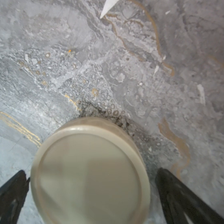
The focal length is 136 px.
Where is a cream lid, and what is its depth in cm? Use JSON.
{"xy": [90, 174], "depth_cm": 8.2}
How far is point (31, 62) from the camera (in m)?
0.110
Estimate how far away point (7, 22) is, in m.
0.111
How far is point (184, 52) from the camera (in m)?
0.090
